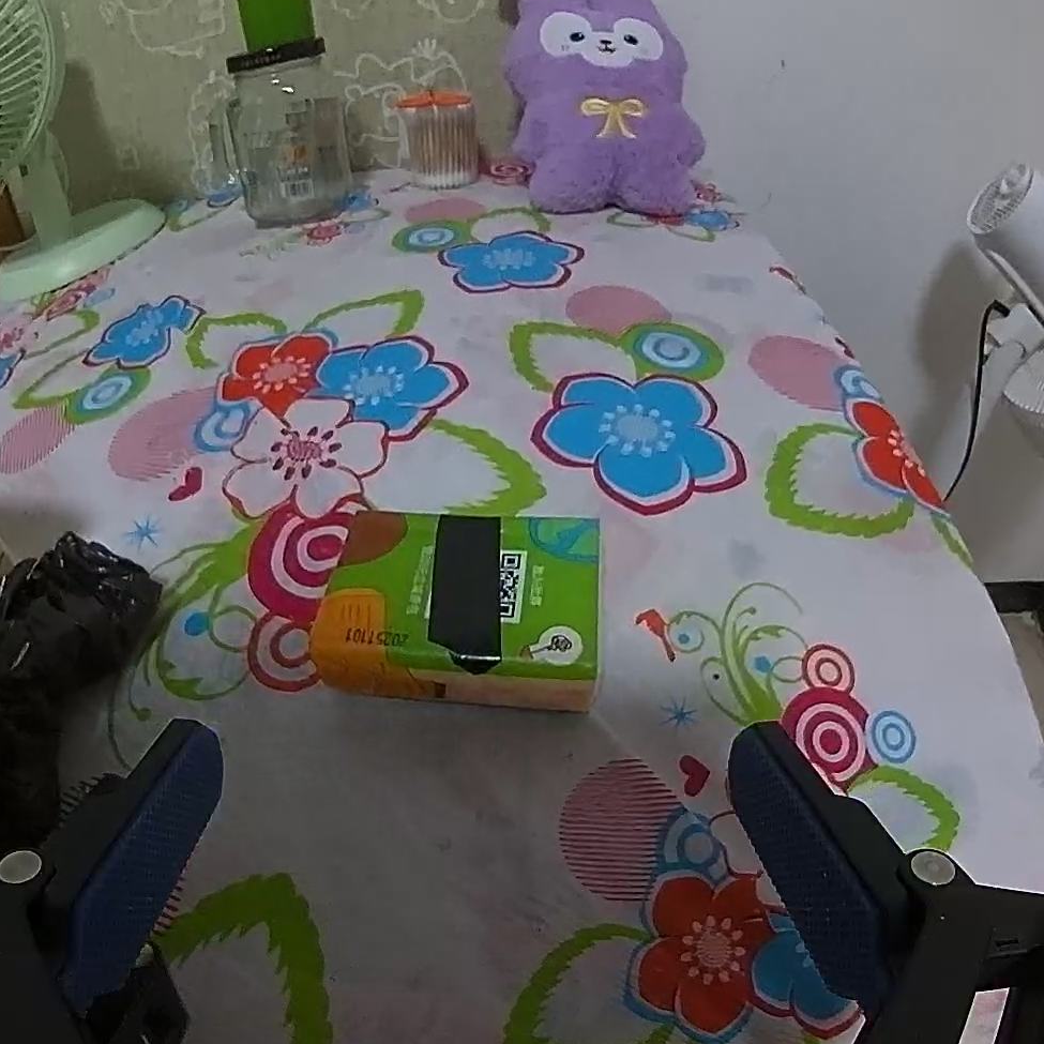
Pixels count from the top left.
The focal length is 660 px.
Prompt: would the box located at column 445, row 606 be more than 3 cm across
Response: yes

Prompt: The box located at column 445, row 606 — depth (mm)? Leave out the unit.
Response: 165

